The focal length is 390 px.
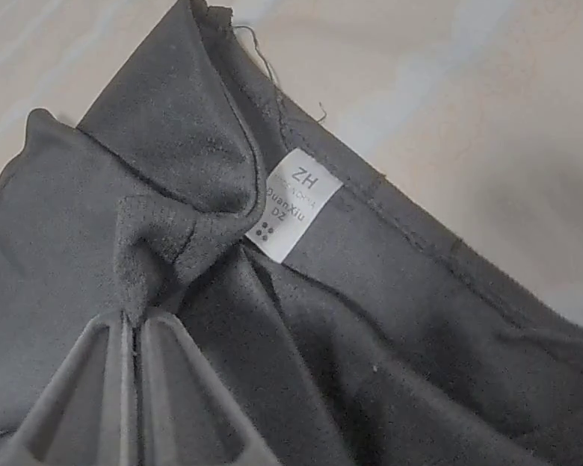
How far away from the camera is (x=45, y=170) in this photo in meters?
0.140

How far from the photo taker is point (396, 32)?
5.09 inches

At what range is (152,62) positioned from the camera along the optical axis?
12.3 cm

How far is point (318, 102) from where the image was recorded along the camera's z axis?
0.132 m

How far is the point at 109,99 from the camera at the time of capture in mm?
131

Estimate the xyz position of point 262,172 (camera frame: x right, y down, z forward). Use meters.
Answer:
(-0.008, -0.017, 0.116)

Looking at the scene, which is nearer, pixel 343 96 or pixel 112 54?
pixel 343 96

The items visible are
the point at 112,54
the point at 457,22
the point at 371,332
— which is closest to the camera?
the point at 371,332

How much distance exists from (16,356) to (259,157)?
0.375 feet

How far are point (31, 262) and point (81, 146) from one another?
0.052 m

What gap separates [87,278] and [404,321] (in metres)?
0.098

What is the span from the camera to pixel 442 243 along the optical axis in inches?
4.36

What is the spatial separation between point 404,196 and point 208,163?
59mm

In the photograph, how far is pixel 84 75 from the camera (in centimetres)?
17.2

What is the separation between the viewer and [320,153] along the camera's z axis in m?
0.124

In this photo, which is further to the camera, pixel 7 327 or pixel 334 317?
pixel 7 327

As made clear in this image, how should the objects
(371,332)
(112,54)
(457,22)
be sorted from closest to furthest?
(371,332) < (457,22) < (112,54)

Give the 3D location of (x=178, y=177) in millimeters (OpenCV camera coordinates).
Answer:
(-36, -17, 122)

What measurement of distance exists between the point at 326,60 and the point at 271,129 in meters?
0.034

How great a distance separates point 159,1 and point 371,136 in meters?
0.133

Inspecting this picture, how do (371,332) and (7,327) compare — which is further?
(7,327)

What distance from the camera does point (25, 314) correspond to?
127mm

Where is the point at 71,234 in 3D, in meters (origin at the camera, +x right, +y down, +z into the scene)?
(-0.079, 0.004, 0.130)
